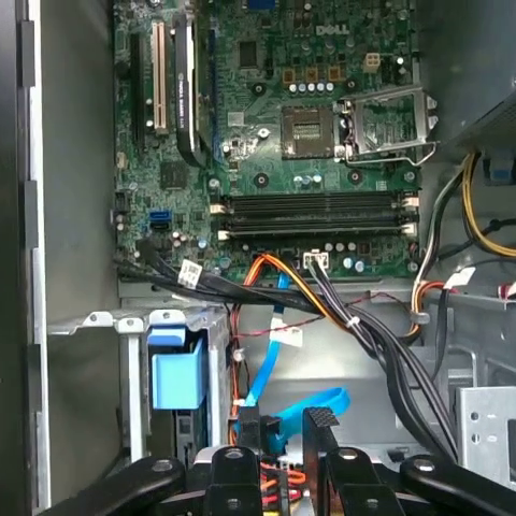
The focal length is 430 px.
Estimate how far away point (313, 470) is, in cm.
12.5
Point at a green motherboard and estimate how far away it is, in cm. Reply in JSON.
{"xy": [238, 169], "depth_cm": 34.5}
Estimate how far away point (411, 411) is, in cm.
23.5
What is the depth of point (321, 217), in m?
0.334
